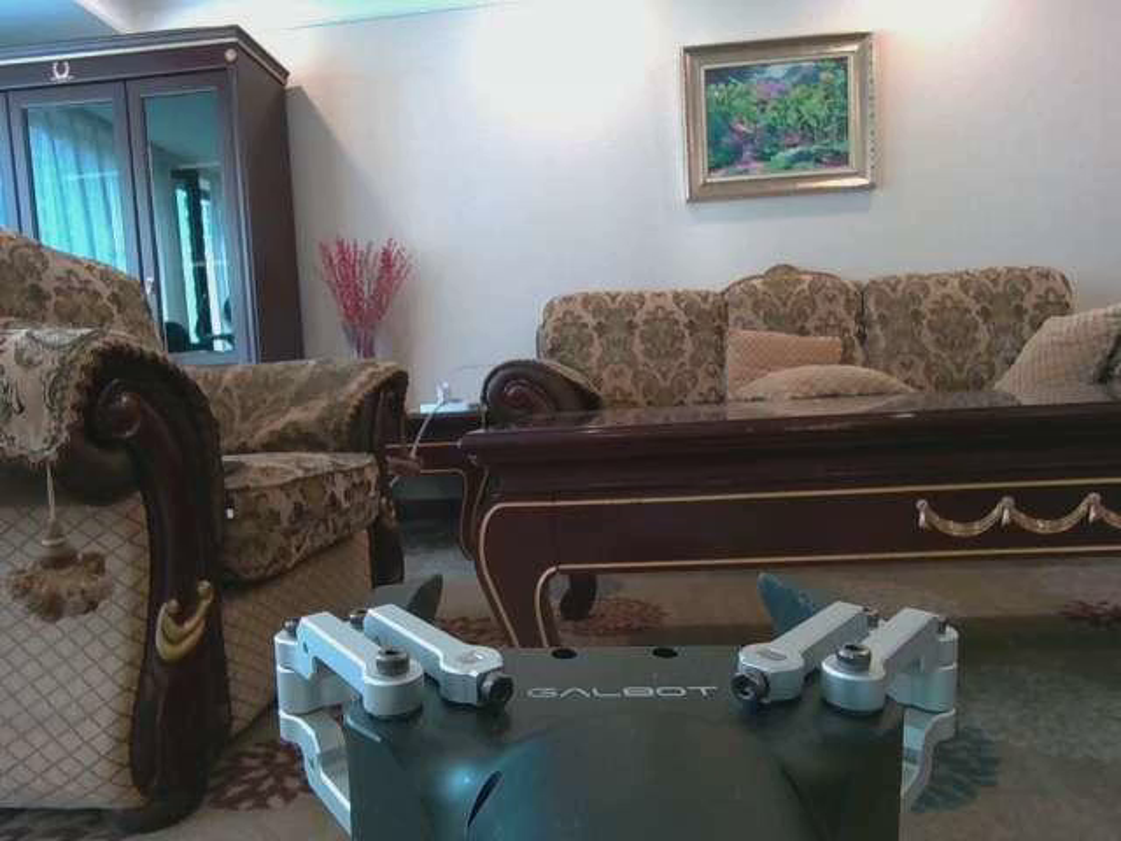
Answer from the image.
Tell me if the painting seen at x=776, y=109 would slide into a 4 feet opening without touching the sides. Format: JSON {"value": true}
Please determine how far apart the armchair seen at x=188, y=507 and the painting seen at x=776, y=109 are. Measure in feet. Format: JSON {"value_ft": 9.4}
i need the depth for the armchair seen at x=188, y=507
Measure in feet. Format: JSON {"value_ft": 3.2}
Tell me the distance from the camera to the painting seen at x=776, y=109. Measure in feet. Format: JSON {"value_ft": 9.7}
